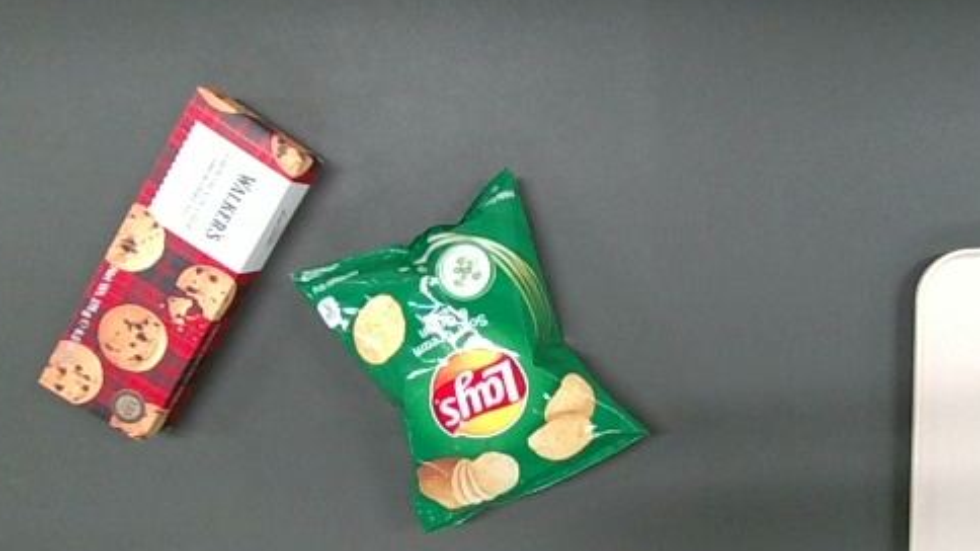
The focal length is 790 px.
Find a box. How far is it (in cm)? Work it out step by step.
Pixel: (231, 179)
Edge pixels: (89, 412), (264, 120)
Size in the image = √((264 − 89)² + (412 − 120)²) = 340 px
Real size ≈ 22.3 cm
Depth = focal length × real size ÷ size in the image = 790 × 22.3 ÷ 340 = 51.8 cm
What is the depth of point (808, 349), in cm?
54.5
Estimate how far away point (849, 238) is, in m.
0.53
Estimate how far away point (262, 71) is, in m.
0.51
